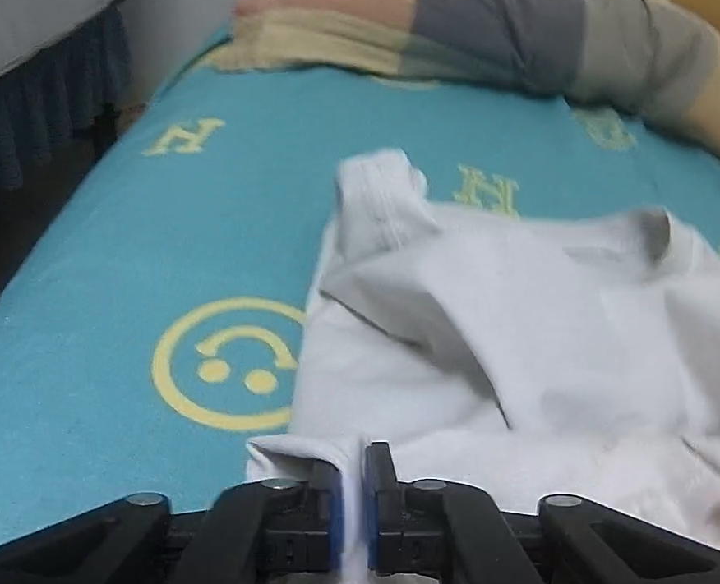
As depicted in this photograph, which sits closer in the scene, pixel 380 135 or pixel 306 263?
pixel 306 263

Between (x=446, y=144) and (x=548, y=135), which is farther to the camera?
(x=548, y=135)

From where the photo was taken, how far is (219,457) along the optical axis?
20.9 cm

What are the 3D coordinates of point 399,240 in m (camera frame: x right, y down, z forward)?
(0.016, -0.021, 0.250)

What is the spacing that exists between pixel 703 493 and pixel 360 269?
6.11 inches

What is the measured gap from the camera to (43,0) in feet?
1.89

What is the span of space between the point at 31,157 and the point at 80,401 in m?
0.61

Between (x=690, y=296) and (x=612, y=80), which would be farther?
(x=612, y=80)

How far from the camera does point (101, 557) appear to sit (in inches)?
2.91

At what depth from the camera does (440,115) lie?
46.5 cm

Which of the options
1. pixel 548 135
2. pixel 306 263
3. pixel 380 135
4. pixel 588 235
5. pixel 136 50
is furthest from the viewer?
pixel 136 50

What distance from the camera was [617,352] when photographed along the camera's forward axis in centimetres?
22.2

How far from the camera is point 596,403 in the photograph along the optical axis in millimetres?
196

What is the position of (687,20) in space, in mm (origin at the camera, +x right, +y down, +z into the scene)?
(338, -284, 524)

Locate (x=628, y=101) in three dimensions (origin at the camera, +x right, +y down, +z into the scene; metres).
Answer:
(0.263, -0.189, 0.542)

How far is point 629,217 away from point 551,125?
0.573ft

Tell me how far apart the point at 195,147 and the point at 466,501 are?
33.2cm

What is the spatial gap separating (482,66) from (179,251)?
0.34 m

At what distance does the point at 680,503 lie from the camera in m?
0.15

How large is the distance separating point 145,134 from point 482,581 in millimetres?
404

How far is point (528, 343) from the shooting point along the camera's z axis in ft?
0.67

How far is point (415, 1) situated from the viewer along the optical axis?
0.49 meters

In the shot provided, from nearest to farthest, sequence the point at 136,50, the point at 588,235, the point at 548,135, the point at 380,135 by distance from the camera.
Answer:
the point at 588,235
the point at 380,135
the point at 548,135
the point at 136,50
